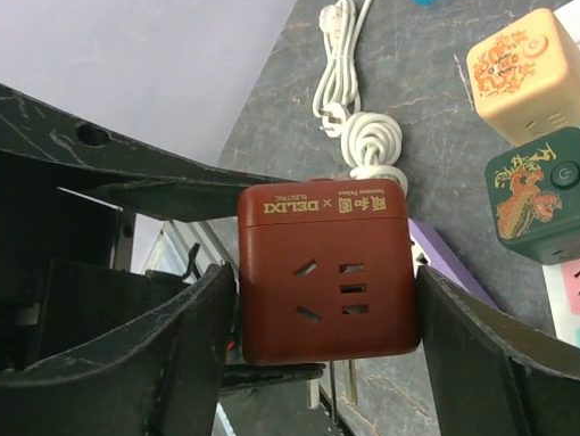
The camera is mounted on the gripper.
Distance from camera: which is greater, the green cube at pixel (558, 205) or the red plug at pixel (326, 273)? The green cube is the farther one.
